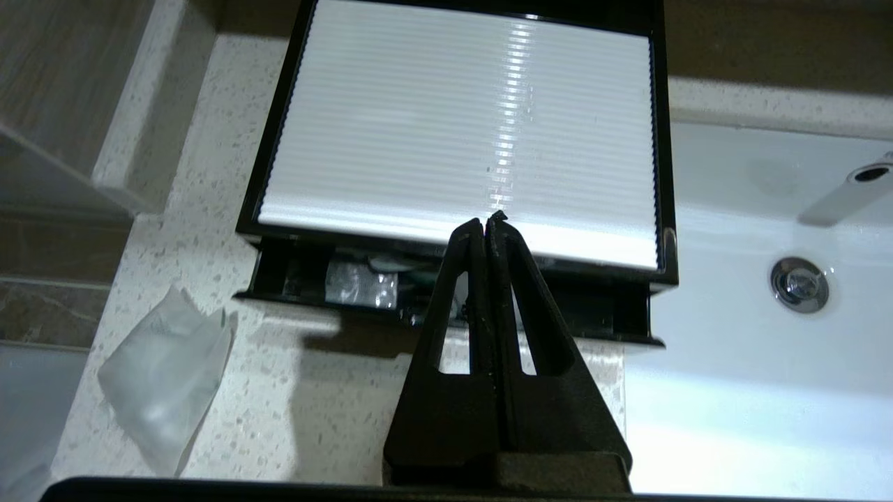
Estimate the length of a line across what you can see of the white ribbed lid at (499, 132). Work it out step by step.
Physical span ≈ 19.6 cm
Endpoints: (288, 108), (652, 150)
Span in the image = √((652 − 288)² + (150 − 108)²) = 366 px
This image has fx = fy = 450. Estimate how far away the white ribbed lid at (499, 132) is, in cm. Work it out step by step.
Depth = focal length × physical span / span in the image = 450 × 19.6 / 366 = 24.1 cm
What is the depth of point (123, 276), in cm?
27.7
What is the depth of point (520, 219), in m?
0.224
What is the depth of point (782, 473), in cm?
37.9
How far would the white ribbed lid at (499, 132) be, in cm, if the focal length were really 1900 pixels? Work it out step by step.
Depth = focal length × physical span / span in the image = 1900 × 19.6 / 366 = 101.7 cm
